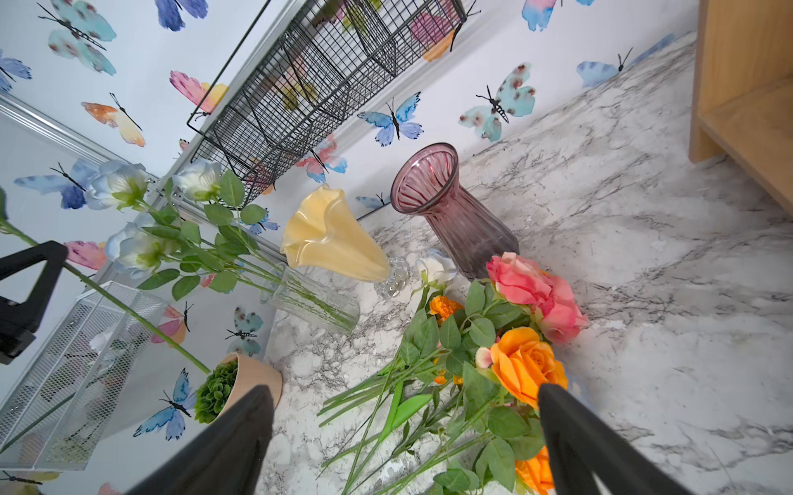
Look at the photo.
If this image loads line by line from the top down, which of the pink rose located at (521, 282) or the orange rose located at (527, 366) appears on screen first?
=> The pink rose
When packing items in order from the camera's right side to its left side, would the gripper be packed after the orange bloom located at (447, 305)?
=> Yes
